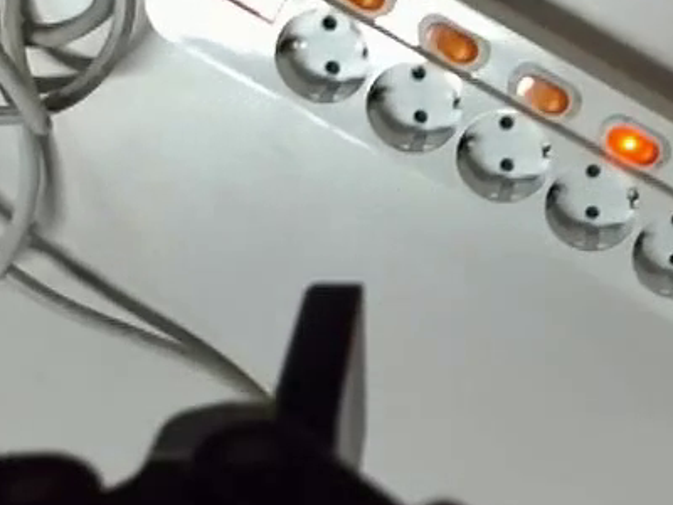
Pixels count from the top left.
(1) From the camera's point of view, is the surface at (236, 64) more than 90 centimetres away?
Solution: no
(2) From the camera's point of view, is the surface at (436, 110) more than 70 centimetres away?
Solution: no
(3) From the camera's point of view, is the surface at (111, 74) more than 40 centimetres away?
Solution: yes
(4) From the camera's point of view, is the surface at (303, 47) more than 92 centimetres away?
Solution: no
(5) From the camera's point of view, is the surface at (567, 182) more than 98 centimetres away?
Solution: no
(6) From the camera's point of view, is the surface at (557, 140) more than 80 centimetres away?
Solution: no
